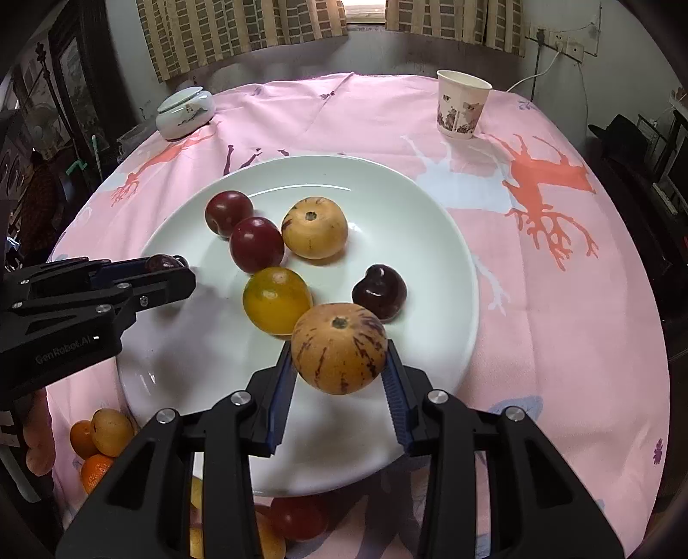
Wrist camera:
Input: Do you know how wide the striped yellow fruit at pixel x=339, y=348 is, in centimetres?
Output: 3.9
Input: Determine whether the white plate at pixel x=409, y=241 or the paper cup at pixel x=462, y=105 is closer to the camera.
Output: white plate
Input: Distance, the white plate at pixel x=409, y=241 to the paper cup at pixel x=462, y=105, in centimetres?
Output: 21.4
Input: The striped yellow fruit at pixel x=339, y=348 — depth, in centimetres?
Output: 9.6
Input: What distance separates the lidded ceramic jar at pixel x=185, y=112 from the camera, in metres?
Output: 0.370
